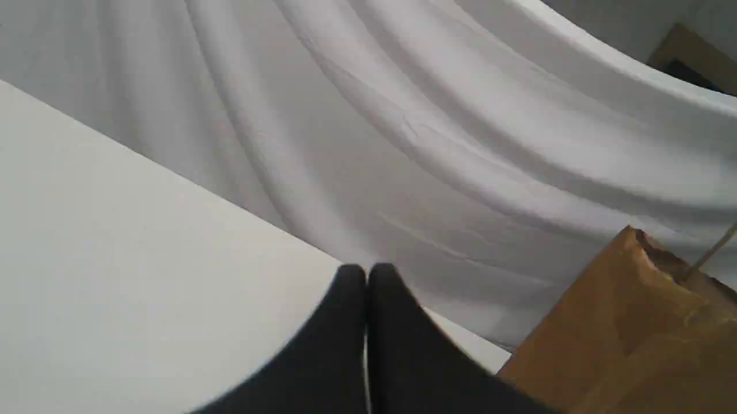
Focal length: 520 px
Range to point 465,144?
46.0 inches
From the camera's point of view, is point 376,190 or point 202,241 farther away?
point 376,190
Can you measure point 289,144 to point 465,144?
15.6 inches
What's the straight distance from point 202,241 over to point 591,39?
36.4 inches
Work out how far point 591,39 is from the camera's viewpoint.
43.5 inches
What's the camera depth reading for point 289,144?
45.8 inches
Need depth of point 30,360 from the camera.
13.7 inches
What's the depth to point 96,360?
14.7 inches
